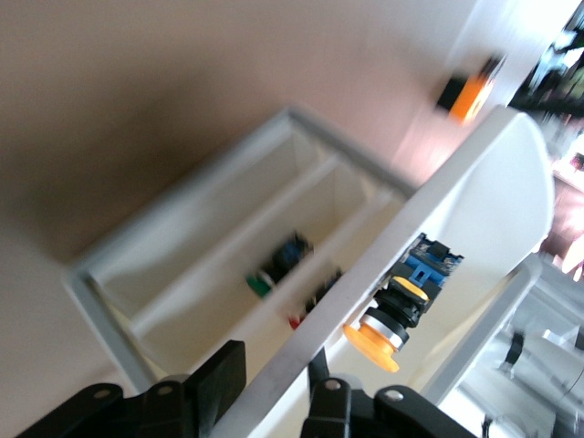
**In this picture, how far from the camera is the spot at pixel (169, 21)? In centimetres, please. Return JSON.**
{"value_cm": 24.5}

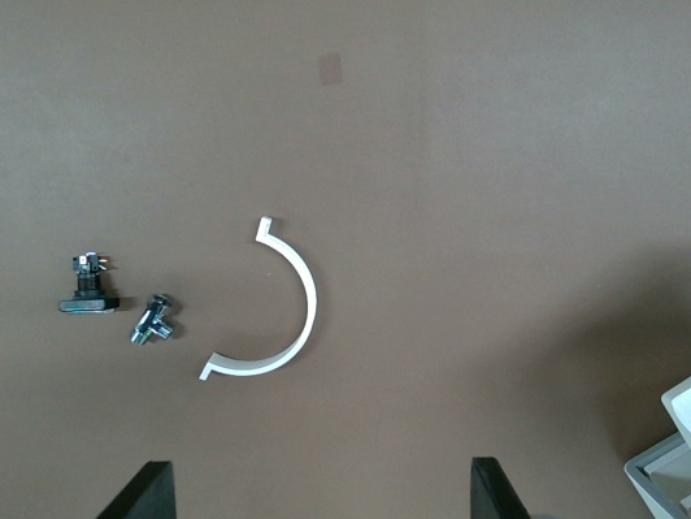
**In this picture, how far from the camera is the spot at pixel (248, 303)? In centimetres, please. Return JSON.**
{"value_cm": 56.1}

